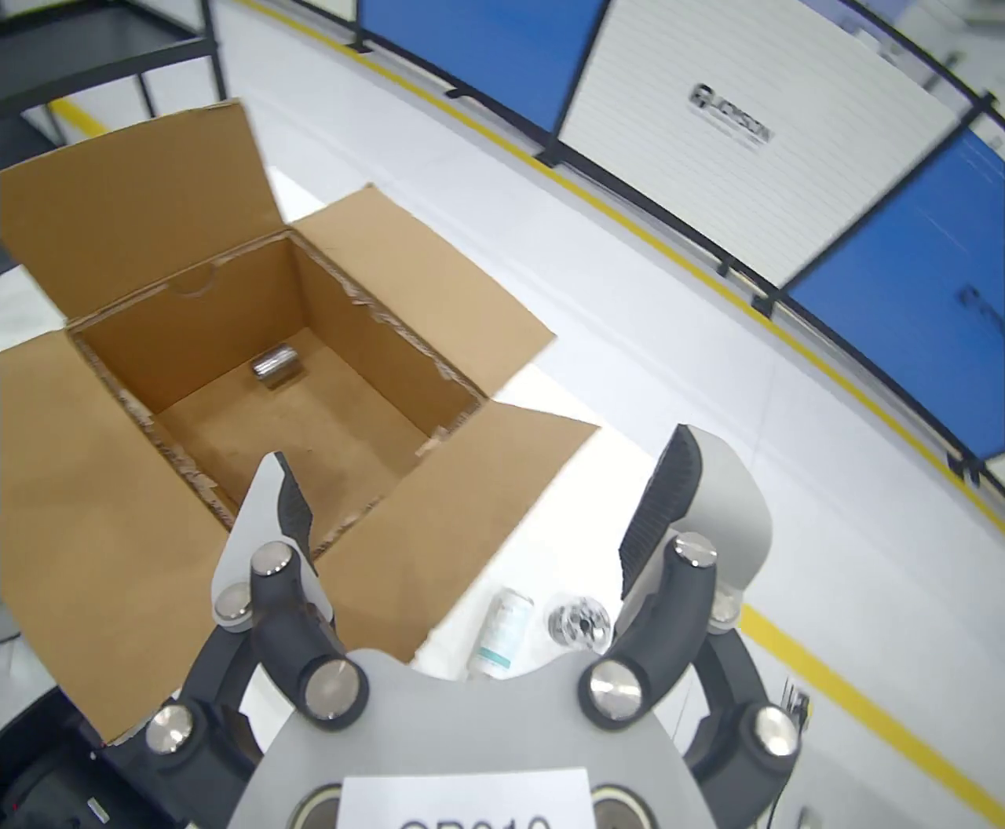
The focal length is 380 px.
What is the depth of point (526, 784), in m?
0.048
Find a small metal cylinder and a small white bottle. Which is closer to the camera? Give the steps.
Small metal cylinder: at (275, 366), depth ≈ 46.7 cm
Small white bottle: at (502, 632), depth ≈ 39.8 cm
Compare the depths: 39.8 < 46.7
Answer: small white bottle
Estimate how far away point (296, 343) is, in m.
0.512
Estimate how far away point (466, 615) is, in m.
0.421
